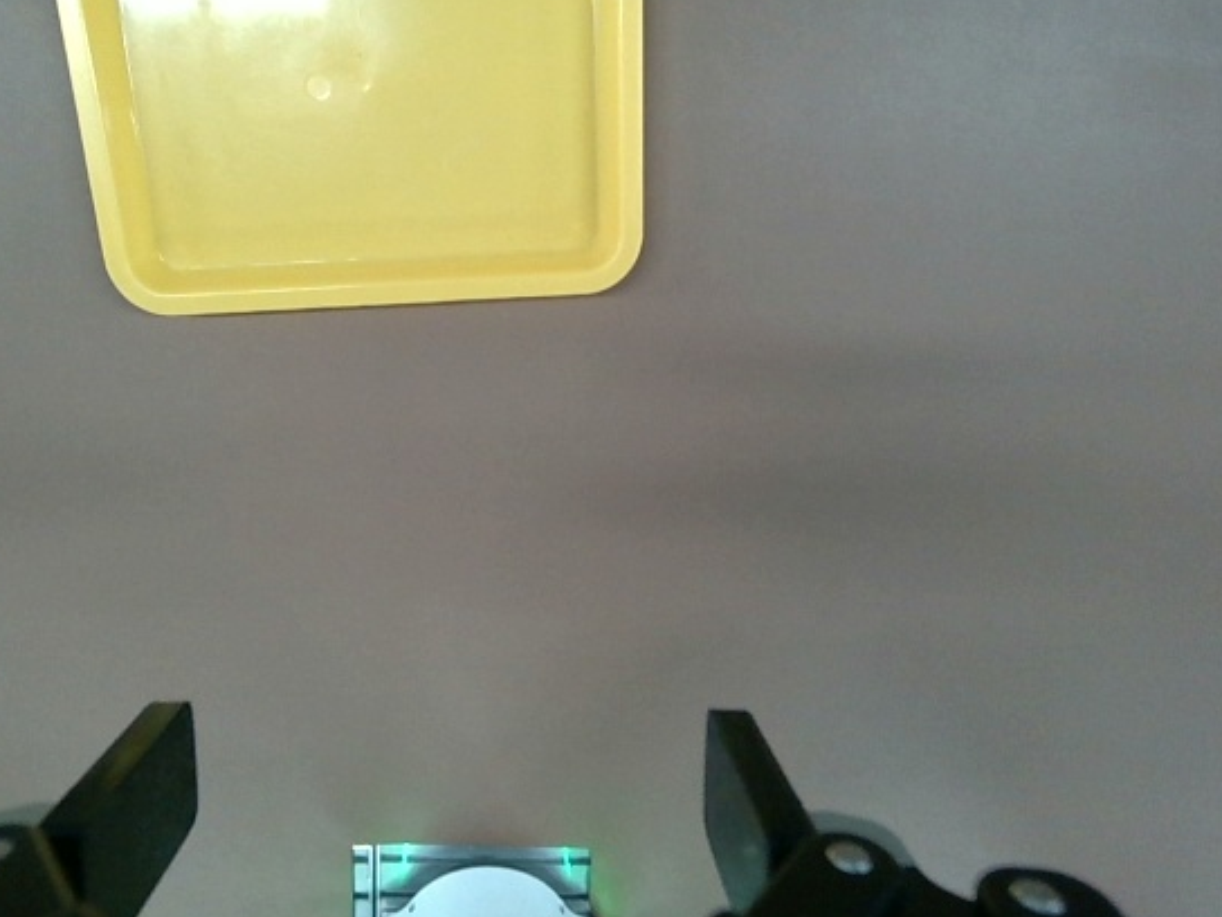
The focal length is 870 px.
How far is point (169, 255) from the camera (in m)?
0.560
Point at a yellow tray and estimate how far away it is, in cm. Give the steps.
Position in the image: (358, 77)
Endpoints: (75, 89), (641, 89)
Size in the image = 641 - 75 = 566 px
Real size ≈ 33.4 cm
Depth = focal length · real size / size in the image = 870 · 33.4 / 566 = 51.3 cm
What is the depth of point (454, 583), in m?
0.642
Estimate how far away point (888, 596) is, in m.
0.658
